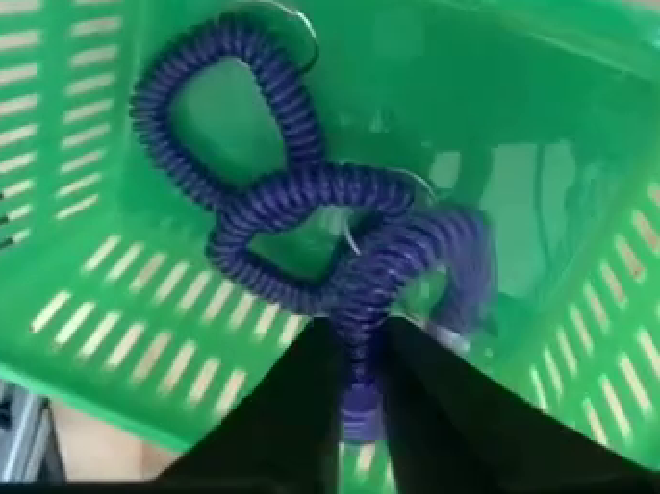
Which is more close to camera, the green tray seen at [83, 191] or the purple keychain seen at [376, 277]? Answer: The purple keychain.
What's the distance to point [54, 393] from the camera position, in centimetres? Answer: 13.6 cm.
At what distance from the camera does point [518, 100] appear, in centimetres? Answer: 13.9 cm.
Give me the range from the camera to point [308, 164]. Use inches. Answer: 5.7 in.
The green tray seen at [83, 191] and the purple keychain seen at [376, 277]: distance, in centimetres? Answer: 8.8 cm.
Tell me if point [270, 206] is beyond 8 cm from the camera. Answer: Yes.
